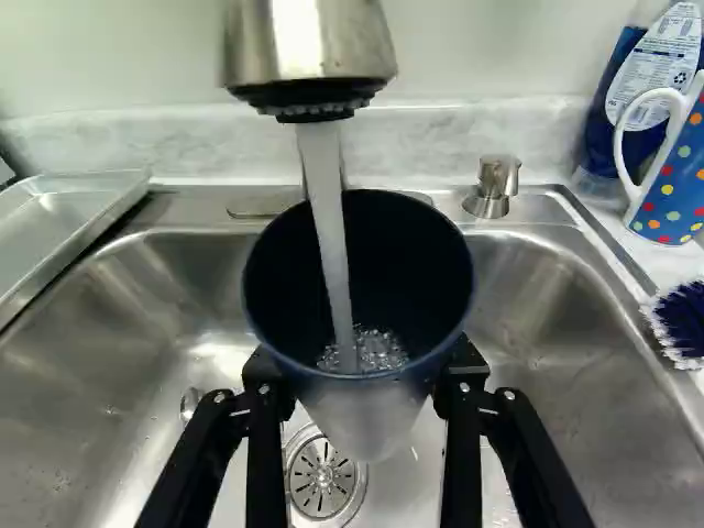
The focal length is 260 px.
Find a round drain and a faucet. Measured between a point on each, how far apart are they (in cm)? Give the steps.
Round drain: pixel (326, 484), depth ~ 31.7 cm
Faucet: pixel (487, 202), depth ~ 30.1 cm
Gap across the image ~ 38.6 cm
Depth gap = 31.7 - 30.1 = 1.6 cm
Total distance = sqrt(gap across the image**2 + depth gap**2) = sqrt(38.6**2 + 1.6**2) = 38.6 cm
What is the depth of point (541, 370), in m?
0.313
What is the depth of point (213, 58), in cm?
31.6
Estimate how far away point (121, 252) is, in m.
0.305
